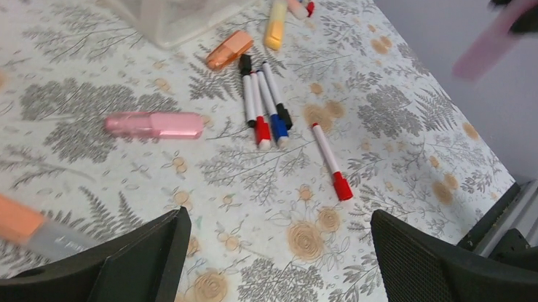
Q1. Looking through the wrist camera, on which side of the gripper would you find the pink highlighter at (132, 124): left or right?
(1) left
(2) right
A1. (1) left

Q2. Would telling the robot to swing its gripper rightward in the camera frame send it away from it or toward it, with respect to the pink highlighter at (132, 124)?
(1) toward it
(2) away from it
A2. (2) away from it

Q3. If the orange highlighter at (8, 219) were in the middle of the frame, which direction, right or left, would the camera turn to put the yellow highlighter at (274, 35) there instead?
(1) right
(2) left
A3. (1) right

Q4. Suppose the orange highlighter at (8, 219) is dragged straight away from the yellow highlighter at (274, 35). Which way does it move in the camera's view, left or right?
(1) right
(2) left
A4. (2) left

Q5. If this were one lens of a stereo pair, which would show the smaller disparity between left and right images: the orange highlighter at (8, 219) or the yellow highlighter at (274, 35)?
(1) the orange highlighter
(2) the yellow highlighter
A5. (2) the yellow highlighter

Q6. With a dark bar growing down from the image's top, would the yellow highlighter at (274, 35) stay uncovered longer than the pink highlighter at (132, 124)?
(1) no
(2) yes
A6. (1) no

